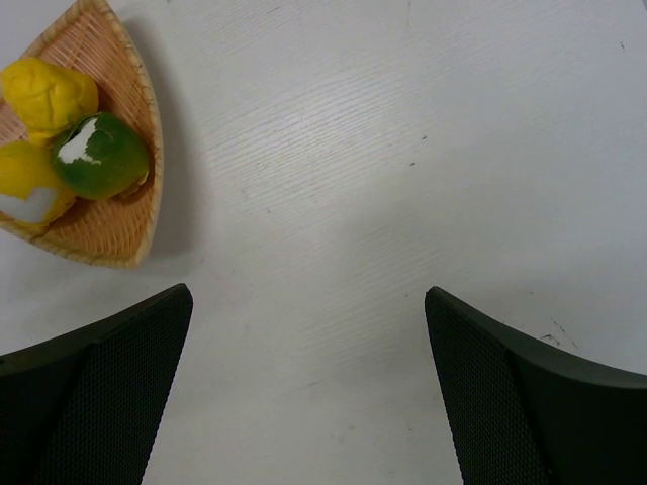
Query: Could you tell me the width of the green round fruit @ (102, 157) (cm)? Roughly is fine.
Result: 7cm, roughly.
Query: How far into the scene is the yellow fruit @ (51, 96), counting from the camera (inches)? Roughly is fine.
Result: That's 12in.
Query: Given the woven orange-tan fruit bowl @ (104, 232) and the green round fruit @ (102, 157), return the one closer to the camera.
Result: I'd say the green round fruit.
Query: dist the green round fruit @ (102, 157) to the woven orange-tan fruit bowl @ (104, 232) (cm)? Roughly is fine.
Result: Estimated: 8cm.
